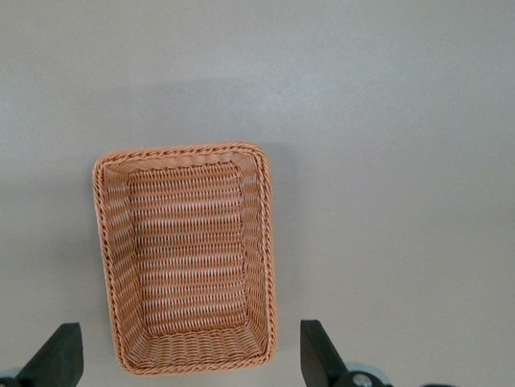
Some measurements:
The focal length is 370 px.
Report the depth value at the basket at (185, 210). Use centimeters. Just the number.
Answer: 57.2
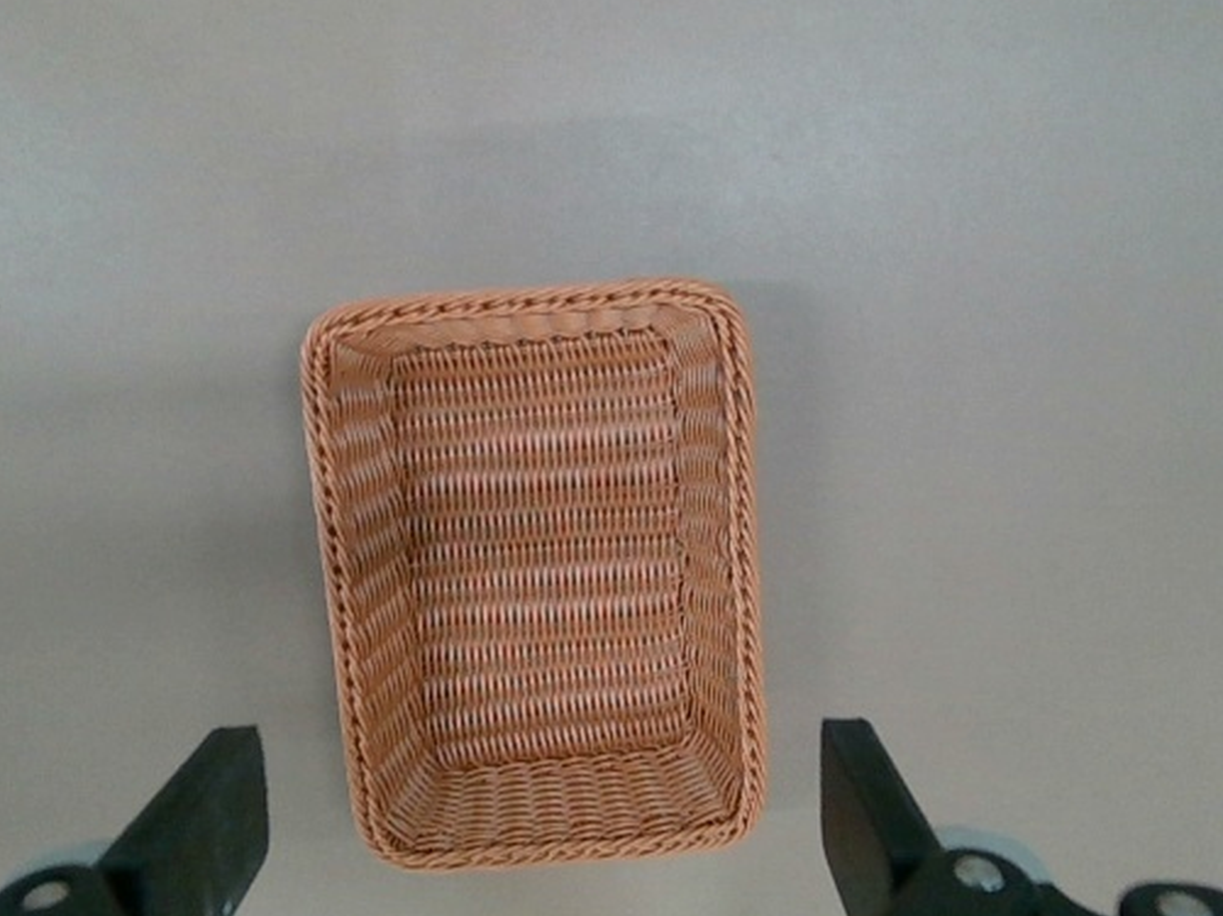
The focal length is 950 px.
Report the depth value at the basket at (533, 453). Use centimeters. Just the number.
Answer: 57.5
